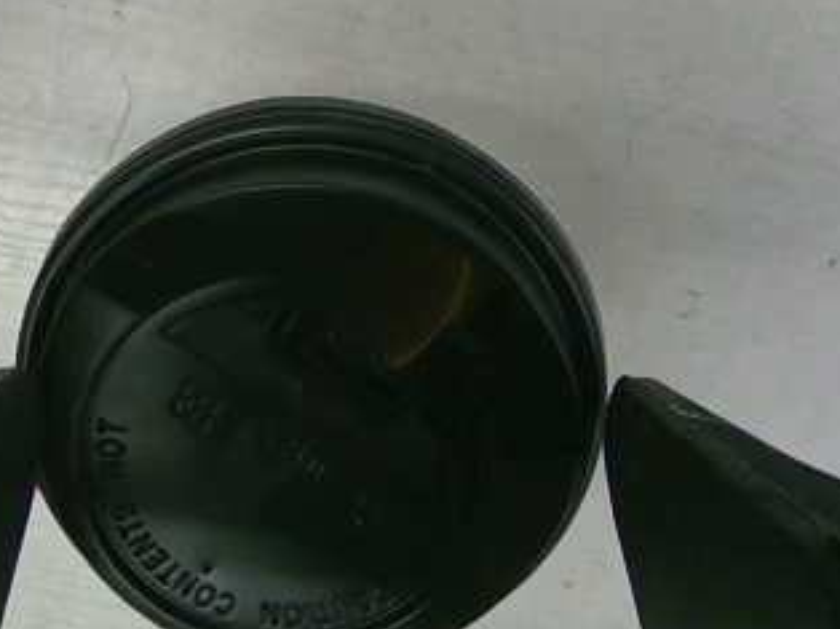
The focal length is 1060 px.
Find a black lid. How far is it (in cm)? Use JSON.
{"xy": [311, 341], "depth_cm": 14.1}
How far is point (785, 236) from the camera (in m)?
0.25
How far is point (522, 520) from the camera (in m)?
0.15
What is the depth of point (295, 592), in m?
0.15
